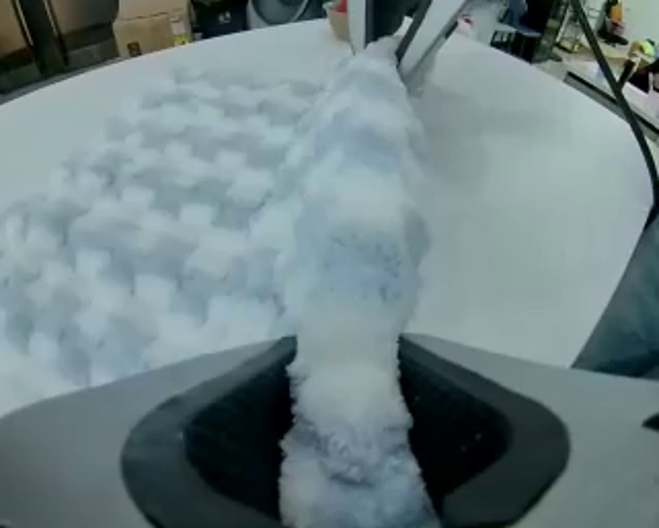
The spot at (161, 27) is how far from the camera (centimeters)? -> 142 cm
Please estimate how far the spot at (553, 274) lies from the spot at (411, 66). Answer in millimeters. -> 183 mm
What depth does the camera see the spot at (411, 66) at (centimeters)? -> 20 cm
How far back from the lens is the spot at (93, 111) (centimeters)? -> 28 cm
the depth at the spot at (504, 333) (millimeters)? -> 166 mm
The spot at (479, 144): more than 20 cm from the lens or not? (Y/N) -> Y
